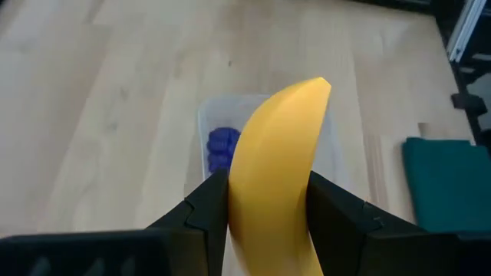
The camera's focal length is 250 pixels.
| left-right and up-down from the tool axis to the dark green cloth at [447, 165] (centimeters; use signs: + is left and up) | (-26.0, -9.0) |
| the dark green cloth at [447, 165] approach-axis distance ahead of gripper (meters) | 0.206 |
